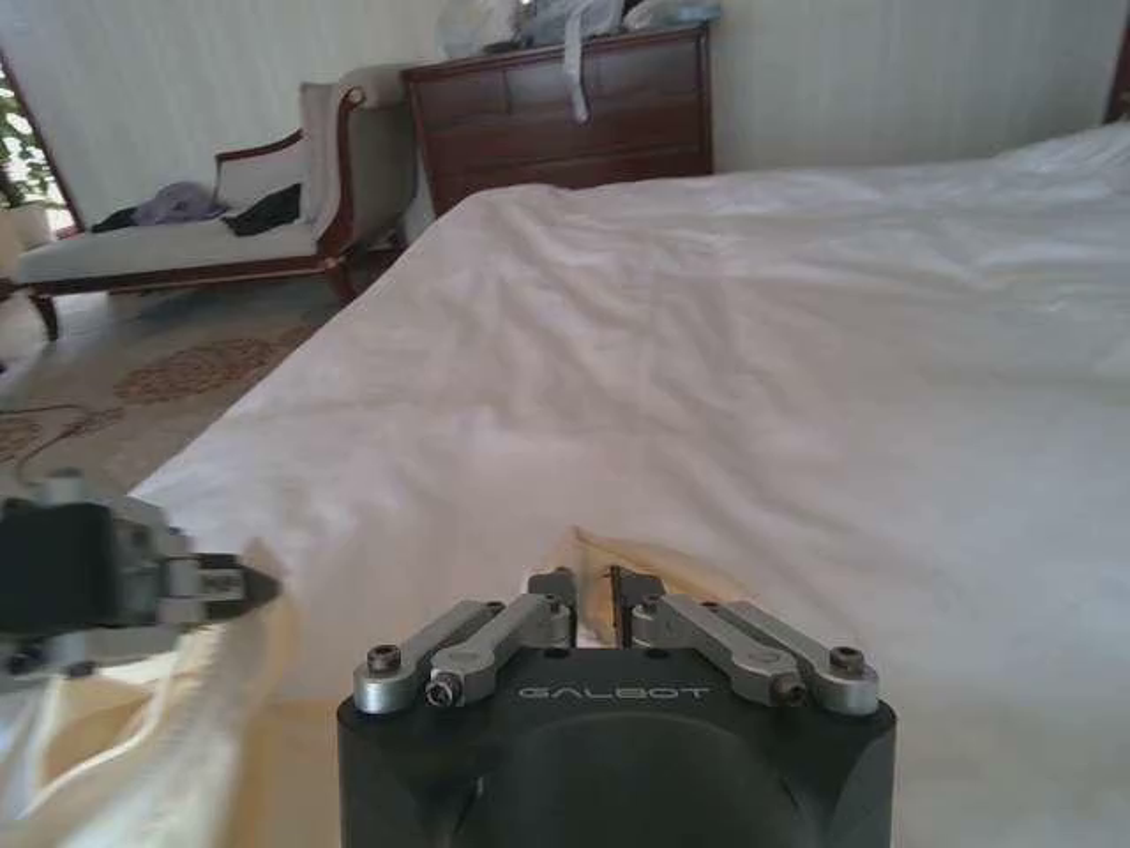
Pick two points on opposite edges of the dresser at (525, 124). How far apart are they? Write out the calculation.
Physical size ≈ 113.9 cm
Endpoints: (419, 140), (709, 97)
Size in the image = √((709 - 419)² + (140 - 97)²) = 293 px
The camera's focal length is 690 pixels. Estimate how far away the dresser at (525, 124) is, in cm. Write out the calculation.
Depth = focal length × physical size / size in the image = 690 × 113.9 / 293 = 268.2 cm
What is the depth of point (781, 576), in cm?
37.6
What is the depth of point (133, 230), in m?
3.119
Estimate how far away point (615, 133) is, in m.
2.649
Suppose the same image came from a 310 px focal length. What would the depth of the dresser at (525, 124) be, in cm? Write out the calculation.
Depth = focal length × physical size / size in the image = 310 × 113.9 / 293 = 120.5 cm
